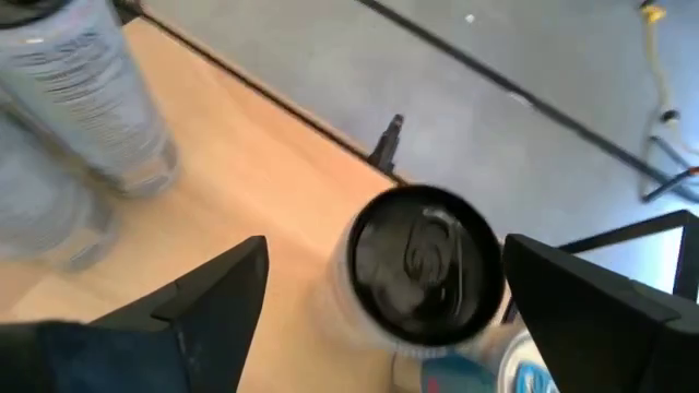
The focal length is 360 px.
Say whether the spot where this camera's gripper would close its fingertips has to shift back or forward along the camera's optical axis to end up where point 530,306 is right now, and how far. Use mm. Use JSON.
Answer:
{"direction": "back", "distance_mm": 17}

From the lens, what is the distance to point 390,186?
300 mm

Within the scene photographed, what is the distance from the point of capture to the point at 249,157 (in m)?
0.284

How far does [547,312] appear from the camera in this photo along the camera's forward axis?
85 mm

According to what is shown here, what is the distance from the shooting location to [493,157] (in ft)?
4.945

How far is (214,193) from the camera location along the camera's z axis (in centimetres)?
26.9

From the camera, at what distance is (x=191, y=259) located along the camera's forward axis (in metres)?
0.249

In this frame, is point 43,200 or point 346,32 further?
point 346,32

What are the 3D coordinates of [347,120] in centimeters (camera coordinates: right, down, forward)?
(0.1, -29.3, 141.3)

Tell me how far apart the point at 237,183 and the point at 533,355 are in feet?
0.725

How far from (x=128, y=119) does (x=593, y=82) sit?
222.8cm

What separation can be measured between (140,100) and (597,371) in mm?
215

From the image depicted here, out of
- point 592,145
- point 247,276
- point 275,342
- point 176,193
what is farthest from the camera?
point 592,145

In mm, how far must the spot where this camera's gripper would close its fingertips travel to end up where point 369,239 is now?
8

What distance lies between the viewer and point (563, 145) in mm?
1618

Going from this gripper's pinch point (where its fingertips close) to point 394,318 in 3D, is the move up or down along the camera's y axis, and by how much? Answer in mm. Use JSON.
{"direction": "down", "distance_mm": 20}

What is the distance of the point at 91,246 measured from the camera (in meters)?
0.215

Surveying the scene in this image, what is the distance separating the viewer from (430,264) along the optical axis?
116 millimetres

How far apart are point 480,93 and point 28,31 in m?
1.716

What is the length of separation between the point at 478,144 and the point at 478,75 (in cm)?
38.1

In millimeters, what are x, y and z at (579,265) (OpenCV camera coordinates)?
(55, 17, 84)

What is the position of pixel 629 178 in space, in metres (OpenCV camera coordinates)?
(1.312, -0.073, 1.633)

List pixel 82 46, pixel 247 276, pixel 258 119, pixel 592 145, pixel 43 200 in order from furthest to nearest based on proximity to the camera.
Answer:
pixel 592 145, pixel 258 119, pixel 43 200, pixel 82 46, pixel 247 276

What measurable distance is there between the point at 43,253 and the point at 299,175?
0.167m

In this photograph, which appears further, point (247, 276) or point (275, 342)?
point (275, 342)

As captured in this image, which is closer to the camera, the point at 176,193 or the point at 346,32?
the point at 176,193

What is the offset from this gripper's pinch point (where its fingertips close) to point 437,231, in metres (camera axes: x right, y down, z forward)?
(0.020, -0.006, 0.010)
